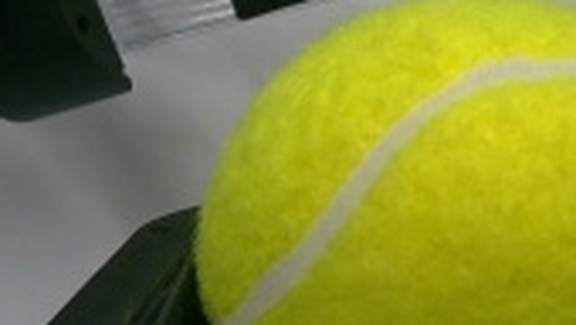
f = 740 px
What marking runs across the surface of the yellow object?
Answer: A curved whitish-grey seam line
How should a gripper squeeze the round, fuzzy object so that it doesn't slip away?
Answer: Gently but firmly, around its middle
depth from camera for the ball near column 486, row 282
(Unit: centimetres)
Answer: 4.9 cm
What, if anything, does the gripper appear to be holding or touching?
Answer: It appears to be touching or holding a tennis ball, which overlaps the dark finger at the lower left.
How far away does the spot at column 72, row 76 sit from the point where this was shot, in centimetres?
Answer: 11.3 cm
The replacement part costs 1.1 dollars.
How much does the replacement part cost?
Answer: 1.1 dollars
